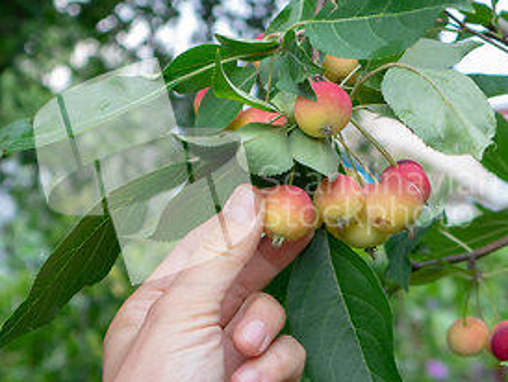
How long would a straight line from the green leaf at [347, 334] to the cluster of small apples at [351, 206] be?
55 mm.
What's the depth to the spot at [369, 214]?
325 mm.
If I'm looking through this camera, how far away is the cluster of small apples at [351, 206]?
319 mm.
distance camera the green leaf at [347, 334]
346 mm.
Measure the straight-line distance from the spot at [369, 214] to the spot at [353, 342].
52 mm.
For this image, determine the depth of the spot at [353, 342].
344 mm.
